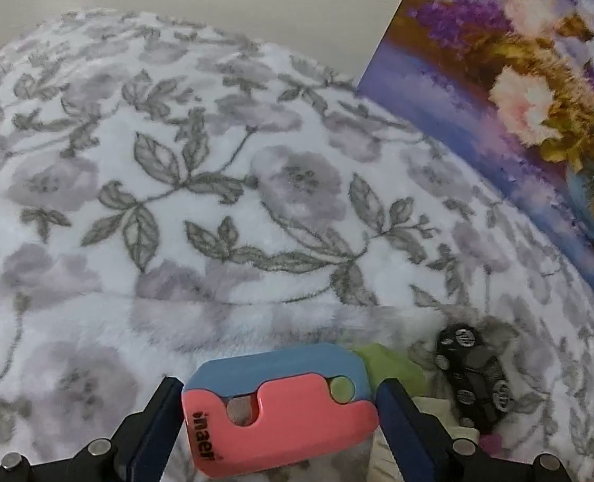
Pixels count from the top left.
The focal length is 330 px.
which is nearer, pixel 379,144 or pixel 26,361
pixel 26,361

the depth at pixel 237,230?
18.2 centimetres

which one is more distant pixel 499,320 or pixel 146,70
pixel 146,70

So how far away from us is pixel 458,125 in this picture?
28.7 centimetres

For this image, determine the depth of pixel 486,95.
25.5 centimetres

